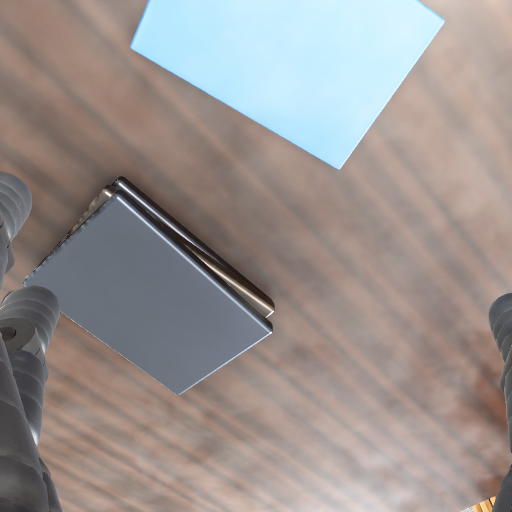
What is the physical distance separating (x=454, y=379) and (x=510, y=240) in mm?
124

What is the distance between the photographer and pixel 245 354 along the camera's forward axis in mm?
347

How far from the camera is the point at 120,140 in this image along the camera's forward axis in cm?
26.3

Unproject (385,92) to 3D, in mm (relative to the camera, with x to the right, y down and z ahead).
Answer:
(68, -86, 246)

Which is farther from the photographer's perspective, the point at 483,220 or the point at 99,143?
the point at 483,220

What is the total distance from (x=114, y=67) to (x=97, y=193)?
0.074 metres

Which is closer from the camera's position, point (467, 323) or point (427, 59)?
point (427, 59)

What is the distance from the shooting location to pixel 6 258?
0.102 metres

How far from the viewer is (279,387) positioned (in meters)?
0.366

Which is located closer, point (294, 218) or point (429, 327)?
point (294, 218)

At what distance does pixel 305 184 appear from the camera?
276 millimetres

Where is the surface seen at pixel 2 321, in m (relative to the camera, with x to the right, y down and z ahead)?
(-0.069, 0.018, 0.127)

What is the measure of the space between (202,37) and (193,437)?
312 mm

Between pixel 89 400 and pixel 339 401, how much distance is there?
201 mm

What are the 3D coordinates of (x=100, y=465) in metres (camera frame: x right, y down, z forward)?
(-0.139, 0.188, 0.418)

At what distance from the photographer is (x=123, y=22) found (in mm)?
232

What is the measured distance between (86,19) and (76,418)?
11.89 inches

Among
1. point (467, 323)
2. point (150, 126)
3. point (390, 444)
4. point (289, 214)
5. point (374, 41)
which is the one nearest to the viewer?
point (374, 41)

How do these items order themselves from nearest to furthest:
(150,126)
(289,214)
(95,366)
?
(150,126) < (289,214) < (95,366)

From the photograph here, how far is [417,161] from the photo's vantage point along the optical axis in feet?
0.882

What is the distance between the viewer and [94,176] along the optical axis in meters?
0.274

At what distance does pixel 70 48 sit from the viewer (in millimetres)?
238

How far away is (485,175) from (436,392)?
182 mm
